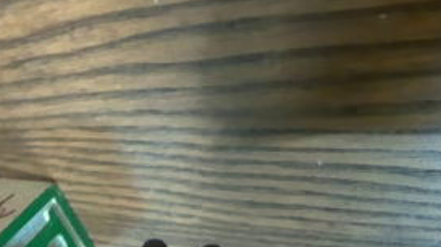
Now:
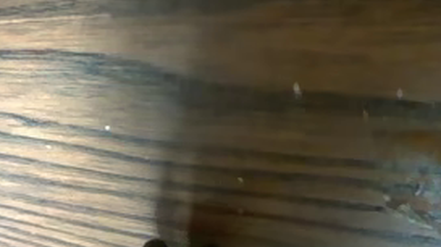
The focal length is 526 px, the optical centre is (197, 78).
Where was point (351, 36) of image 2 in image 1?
out of view
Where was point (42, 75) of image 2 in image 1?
out of view
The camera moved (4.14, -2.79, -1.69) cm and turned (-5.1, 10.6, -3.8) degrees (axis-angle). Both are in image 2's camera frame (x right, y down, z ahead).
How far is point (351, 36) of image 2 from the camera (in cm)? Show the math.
Match in image 1: out of view, so can't triangulate
Depth ~ 6.0 cm
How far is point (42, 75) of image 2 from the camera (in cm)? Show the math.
Match in image 1: out of view, so can't triangulate
Depth ~ 8.7 cm
